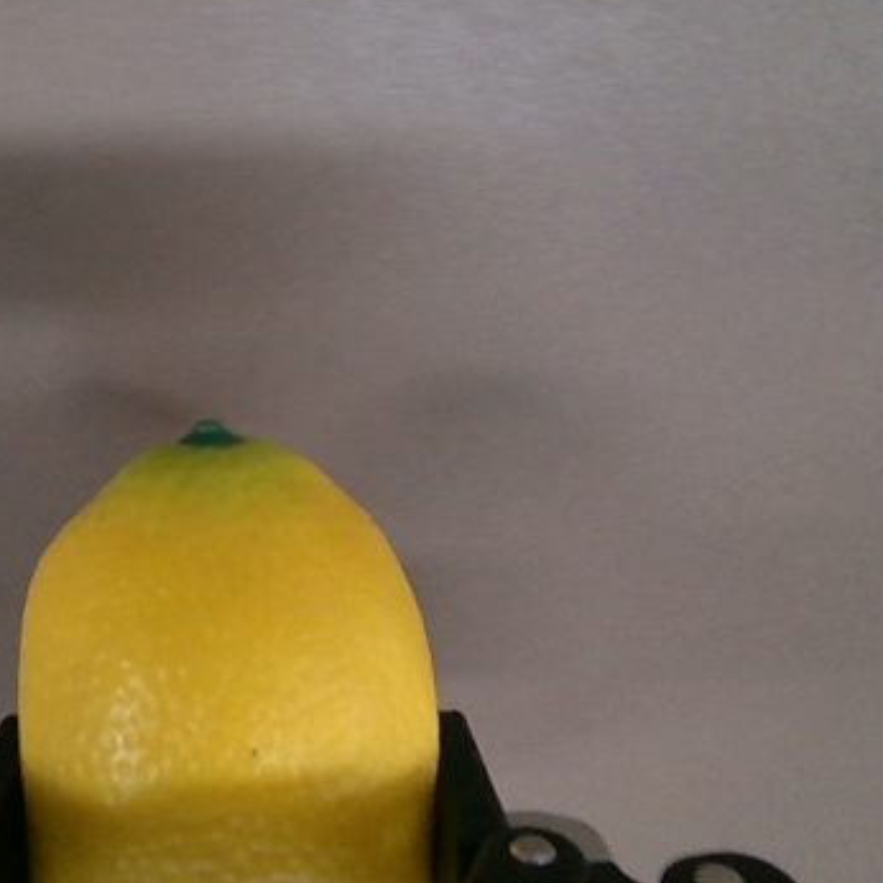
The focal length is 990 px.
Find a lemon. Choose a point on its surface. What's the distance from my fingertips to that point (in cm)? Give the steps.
Where the fingertips would meet: at (234, 756), depth ≈ 16.4 cm
Lemon: at (228, 680), depth ≈ 12.7 cm
Forward = object depth - fingertip depth = 12.7 - 16.4 = -3.7 cm
Right of the fingertips ≈ 0.2 cm
Down from the fingertips ≈ -2.3 cm
Straight-line distance = sqrt(forward^2 + right^2 + down^2) = sqrt((-3.7)^2 + 0.2^2 + (-2.3)^2) = 4.4 cm
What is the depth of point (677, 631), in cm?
21.0
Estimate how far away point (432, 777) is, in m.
0.140
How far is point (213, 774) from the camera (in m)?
0.124
